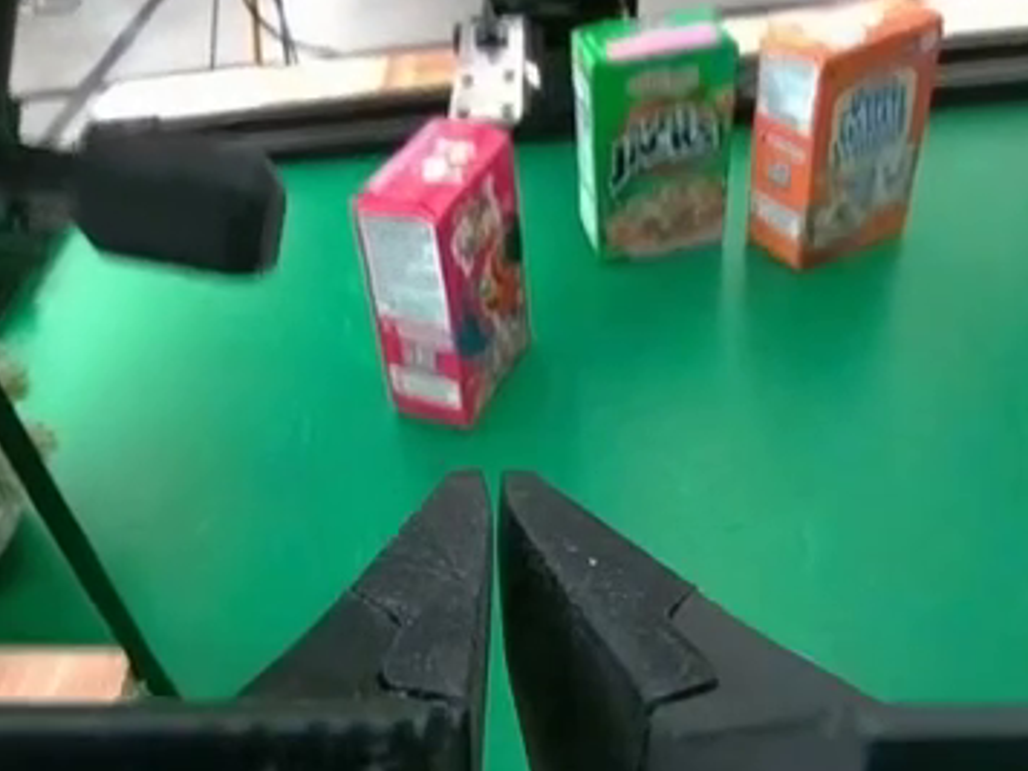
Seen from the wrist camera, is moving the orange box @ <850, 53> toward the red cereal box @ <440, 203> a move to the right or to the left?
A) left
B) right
A
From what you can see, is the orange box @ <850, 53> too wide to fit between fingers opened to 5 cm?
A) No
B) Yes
B
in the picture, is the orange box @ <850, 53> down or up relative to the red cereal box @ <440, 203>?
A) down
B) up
B
